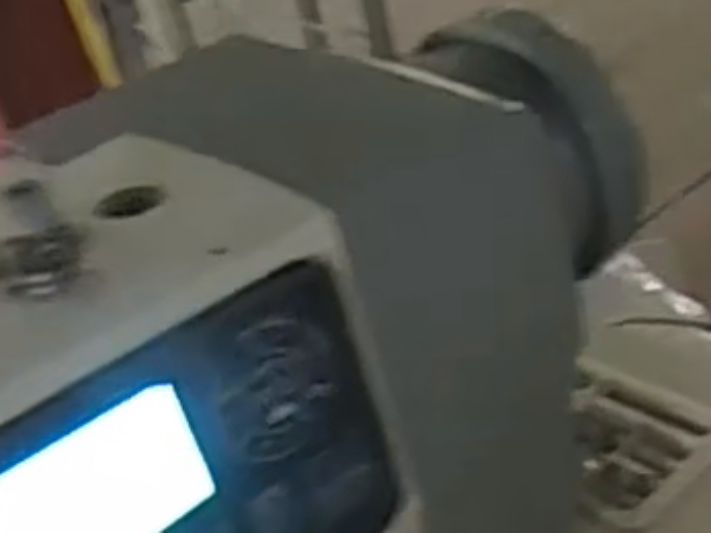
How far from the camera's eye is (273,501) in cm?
39.3

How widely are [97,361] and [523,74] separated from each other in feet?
0.70

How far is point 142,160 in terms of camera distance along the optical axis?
433 mm

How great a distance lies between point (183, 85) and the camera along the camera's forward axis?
51.7 centimetres

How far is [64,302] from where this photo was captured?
369mm

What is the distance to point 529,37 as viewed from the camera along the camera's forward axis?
49.1 cm

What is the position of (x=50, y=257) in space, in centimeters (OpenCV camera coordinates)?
(-8.3, -0.2, 36.8)

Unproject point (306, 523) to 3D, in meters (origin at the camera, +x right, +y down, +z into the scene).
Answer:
(-0.015, 0.082, 0.404)

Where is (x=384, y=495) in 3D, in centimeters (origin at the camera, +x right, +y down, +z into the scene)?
(1.0, 7.6, 42.4)

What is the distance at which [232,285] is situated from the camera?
372 millimetres

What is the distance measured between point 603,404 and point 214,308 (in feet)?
1.01

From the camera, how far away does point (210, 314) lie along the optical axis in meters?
0.37

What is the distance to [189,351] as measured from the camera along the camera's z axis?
36.4cm

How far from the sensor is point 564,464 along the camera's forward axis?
52.6cm
